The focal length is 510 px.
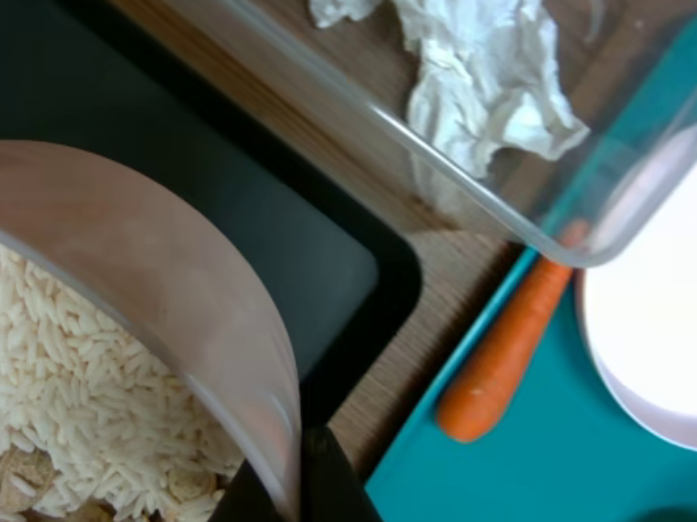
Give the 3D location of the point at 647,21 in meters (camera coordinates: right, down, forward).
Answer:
(0.166, -0.134, 0.303)

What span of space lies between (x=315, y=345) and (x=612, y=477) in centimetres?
19.8

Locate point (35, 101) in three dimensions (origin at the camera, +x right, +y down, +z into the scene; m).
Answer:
(-0.154, -0.079, 0.237)

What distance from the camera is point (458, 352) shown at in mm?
276

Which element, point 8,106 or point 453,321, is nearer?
point 8,106

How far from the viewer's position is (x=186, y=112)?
25.2 centimetres

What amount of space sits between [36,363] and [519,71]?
248 mm

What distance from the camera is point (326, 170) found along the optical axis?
271 millimetres

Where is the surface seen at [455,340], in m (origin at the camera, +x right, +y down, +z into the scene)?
(0.059, 0.045, 0.293)

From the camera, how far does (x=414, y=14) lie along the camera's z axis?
0.237 m

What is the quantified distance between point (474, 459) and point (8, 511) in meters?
0.241

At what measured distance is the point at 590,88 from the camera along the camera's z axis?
29.9 cm

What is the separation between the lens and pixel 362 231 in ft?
0.894

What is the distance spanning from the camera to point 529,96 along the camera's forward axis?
0.254 m

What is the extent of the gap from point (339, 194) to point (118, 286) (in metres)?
0.208

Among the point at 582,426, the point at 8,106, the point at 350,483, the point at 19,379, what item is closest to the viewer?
the point at 350,483

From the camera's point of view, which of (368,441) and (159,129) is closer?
(159,129)

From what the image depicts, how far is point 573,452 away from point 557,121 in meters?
0.189

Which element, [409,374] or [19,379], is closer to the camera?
[19,379]

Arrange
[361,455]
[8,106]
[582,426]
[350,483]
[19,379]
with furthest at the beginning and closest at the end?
[582,426] > [361,455] > [8,106] > [19,379] > [350,483]

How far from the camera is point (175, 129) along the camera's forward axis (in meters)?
0.252

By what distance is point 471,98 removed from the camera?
268 mm

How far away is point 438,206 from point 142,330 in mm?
237
